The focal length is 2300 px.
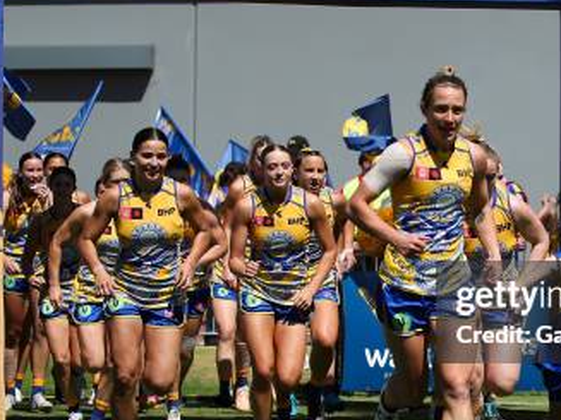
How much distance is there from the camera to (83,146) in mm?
31327

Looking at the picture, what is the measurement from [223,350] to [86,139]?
11.2 meters

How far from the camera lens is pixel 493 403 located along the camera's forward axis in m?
18.0

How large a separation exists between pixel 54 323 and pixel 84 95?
12.4 meters

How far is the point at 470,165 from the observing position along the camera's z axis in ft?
38.8

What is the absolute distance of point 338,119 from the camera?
31.2 metres

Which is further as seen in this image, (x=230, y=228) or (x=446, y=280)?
(x=230, y=228)

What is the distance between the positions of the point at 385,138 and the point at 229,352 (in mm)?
2840

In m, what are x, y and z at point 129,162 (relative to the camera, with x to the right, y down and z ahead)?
(-0.97, -0.31, 14.85)

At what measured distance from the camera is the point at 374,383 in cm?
2120

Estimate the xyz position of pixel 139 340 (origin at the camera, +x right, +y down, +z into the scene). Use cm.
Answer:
(-83, 77, 1367)

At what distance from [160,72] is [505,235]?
14.1 metres

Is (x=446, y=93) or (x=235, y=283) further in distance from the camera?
(x=235, y=283)

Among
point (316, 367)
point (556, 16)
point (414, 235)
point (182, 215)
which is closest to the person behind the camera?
point (414, 235)

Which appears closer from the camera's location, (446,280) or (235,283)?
(446,280)

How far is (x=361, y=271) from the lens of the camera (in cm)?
2193

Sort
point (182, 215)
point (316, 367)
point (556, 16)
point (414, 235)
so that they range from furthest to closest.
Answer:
point (556, 16), point (316, 367), point (182, 215), point (414, 235)

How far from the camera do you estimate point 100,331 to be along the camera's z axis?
17360 millimetres

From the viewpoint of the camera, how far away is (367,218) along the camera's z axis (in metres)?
11.6

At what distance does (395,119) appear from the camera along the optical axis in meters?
30.7

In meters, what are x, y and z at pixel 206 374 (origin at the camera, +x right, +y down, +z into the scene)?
(-0.75, 1.68, 23.51)

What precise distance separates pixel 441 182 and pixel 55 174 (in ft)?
25.5

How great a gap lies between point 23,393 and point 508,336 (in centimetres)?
1025
